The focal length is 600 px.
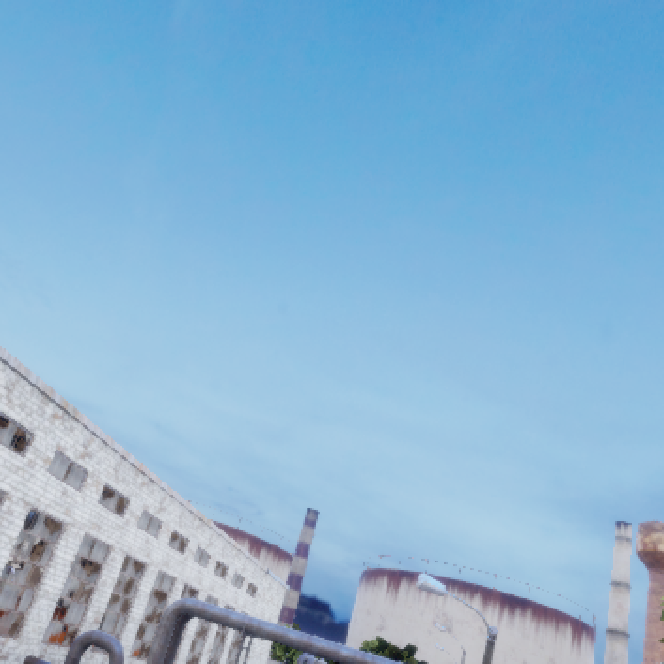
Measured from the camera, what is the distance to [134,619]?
31.7 metres

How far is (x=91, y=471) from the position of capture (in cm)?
2656

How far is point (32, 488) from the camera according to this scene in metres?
22.8

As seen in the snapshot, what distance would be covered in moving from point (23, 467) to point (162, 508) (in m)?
12.9

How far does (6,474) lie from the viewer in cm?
2127

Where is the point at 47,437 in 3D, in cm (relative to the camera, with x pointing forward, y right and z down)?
(2343, -1196, 449)

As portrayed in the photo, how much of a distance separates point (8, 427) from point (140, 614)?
1322 cm

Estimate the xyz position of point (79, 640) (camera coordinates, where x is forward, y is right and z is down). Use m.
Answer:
(21.48, -9.97, 12.25)

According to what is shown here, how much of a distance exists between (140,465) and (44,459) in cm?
745

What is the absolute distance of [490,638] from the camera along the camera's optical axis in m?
18.9

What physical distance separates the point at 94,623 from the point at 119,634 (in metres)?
3.32

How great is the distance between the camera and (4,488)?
21226mm

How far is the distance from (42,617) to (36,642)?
1068mm

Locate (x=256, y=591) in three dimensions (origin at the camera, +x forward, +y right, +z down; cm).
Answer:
(5249, -706, 2397)

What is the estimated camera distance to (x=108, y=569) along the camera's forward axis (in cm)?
2865

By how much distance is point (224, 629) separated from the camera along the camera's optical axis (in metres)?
47.4

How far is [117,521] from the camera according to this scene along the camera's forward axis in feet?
95.6
